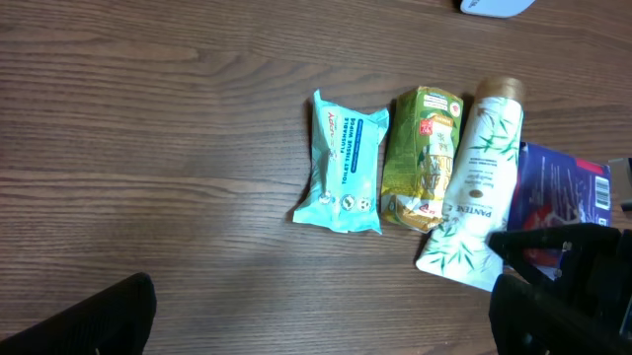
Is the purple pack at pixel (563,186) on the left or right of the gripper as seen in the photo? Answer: right
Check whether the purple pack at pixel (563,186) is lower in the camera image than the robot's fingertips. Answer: no
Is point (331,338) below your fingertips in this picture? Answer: yes
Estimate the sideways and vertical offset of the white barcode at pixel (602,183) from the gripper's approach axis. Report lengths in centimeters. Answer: right: 29.2 centimeters; down: 7.5 centimeters
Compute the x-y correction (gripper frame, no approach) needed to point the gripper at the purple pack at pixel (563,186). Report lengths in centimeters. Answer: right: 24.1 centimeters; down: 7.2 centimeters
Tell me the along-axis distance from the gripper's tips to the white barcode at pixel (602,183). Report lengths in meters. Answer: roughly 0.219 meters
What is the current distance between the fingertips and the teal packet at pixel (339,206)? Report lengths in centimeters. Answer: roughly 19.0 centimeters
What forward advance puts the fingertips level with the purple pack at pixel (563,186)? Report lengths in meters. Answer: roughly 0.205 meters
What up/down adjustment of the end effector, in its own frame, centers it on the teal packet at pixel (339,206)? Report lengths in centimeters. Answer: down: 7.5 centimeters
